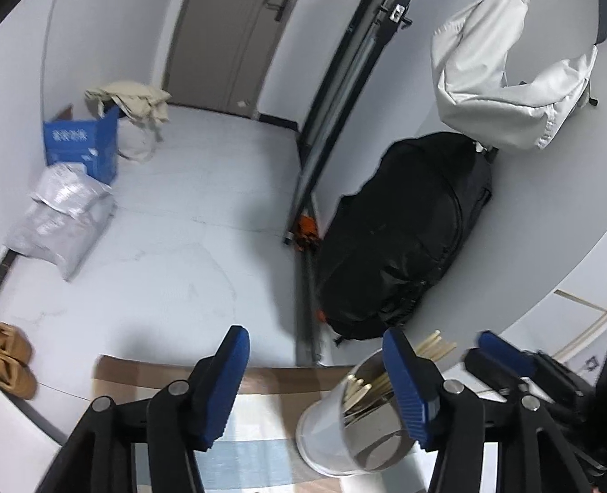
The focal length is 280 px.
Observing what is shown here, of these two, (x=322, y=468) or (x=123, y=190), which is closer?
(x=322, y=468)

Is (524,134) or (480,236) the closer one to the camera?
(524,134)

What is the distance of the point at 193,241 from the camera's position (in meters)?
1.04

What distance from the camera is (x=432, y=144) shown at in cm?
42.6

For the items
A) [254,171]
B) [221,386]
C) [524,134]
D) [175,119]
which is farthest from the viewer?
[175,119]

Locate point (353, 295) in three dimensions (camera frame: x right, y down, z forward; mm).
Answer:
(98, 97, 539)

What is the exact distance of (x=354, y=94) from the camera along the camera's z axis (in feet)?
2.50

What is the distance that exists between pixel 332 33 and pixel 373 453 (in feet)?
7.97

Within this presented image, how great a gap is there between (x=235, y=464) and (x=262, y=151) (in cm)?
179.1

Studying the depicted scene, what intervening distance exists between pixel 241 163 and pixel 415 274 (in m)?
1.40

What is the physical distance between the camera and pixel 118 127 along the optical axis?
3.337 ft

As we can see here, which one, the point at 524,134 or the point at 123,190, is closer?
the point at 524,134

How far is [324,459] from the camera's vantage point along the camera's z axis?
239mm

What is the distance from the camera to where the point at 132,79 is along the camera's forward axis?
4.628 feet

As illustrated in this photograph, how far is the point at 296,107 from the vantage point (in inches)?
86.53

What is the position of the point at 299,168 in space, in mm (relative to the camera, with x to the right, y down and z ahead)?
(-30, -512, 1785)

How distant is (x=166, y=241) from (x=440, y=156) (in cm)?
96.9

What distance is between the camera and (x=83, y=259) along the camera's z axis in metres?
0.78

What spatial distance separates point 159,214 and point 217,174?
1.496 ft

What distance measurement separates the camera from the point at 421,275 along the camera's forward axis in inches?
17.20

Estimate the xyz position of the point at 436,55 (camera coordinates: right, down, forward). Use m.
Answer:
(0.181, -0.272, 0.291)

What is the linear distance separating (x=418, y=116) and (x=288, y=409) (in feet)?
2.53

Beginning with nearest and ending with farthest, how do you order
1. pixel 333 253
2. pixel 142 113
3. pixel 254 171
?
1. pixel 333 253
2. pixel 142 113
3. pixel 254 171
